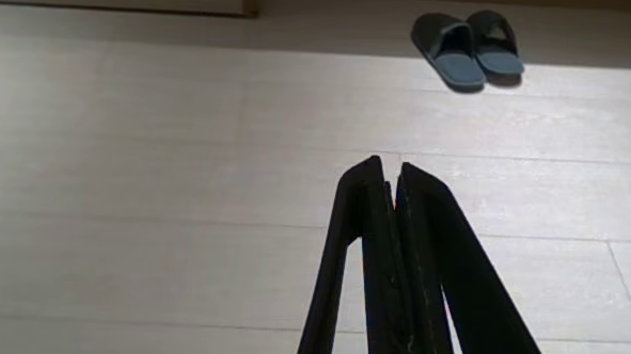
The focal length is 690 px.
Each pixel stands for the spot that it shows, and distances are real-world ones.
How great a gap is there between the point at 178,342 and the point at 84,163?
15.93 inches

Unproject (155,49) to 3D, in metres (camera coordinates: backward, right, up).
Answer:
(-1.416, -0.323, 0.257)

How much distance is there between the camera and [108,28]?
1473 millimetres

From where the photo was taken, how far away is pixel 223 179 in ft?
3.70

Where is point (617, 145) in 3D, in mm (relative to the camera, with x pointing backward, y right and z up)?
(-1245, 555, 58)

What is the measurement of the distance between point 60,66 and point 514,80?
0.90 metres

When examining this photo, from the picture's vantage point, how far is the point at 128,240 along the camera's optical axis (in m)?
1.01

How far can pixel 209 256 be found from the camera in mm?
998

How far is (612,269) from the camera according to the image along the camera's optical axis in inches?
39.73

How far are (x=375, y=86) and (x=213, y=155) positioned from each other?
367mm

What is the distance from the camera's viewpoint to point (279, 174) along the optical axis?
1144mm

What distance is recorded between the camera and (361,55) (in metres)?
1.44

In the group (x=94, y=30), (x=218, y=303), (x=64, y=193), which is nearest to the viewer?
(x=218, y=303)

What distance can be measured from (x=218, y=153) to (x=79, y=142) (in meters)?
0.24

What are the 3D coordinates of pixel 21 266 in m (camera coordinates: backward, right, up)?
(-0.969, -0.410, -0.125)

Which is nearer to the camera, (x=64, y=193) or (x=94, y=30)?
(x=64, y=193)

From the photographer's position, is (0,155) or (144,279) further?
(0,155)

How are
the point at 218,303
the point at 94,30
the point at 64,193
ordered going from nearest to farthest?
1. the point at 218,303
2. the point at 64,193
3. the point at 94,30

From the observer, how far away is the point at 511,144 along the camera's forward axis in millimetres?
1232

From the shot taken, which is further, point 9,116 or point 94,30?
point 94,30

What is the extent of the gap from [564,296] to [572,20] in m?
0.86

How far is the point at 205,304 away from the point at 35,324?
21.8cm

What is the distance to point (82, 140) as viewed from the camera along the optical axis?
119.0 cm
